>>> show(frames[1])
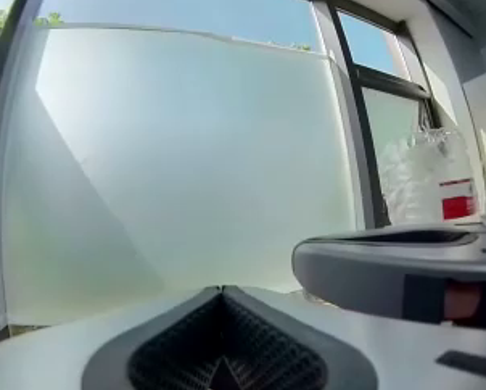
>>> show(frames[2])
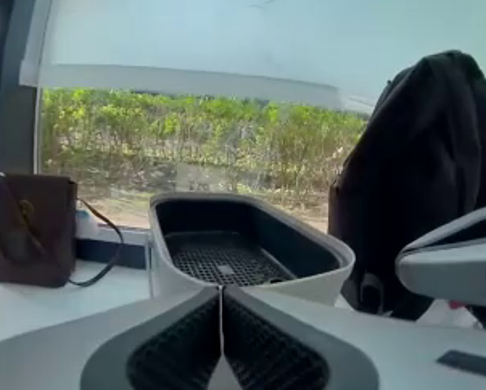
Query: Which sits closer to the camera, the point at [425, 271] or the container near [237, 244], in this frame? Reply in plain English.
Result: The point at [425, 271] is closer.
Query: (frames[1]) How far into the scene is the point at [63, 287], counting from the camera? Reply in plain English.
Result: Around 72.1 cm.
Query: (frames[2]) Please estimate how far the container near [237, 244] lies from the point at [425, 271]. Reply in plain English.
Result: About 25.2 cm.
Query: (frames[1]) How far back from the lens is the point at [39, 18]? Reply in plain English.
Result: Its depth is about 70.8 cm.
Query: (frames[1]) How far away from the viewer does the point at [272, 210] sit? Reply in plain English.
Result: 105.4 cm or so.
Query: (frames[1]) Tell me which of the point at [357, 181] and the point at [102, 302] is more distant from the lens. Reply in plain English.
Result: The point at [357, 181] is the more distant one.
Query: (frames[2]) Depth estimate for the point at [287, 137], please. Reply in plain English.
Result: Somewhere near 53.4 cm.
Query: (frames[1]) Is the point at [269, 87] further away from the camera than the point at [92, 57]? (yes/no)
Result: yes
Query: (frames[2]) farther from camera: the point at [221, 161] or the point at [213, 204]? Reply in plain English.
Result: The point at [221, 161] is more distant.
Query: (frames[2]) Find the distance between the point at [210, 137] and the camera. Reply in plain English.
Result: Close to 50.2 cm.
